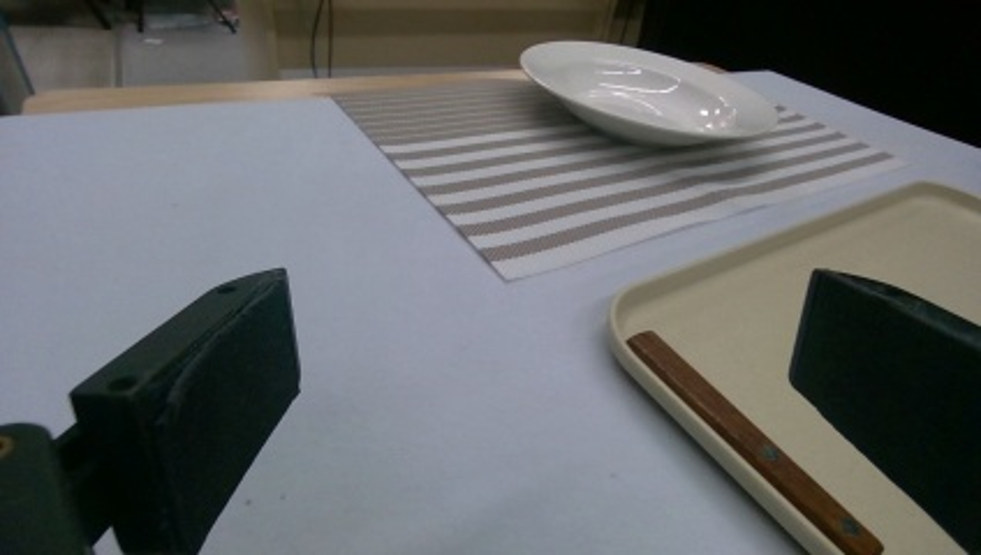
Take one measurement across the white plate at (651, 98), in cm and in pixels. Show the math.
Actual size ≈ 19.7 cm
Edges: (520, 66), (770, 129)
Size in the image = √((770 - 520)² + (129 - 66)²) = 258 px
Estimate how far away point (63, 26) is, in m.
2.320
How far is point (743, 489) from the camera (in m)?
0.171
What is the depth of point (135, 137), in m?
0.297
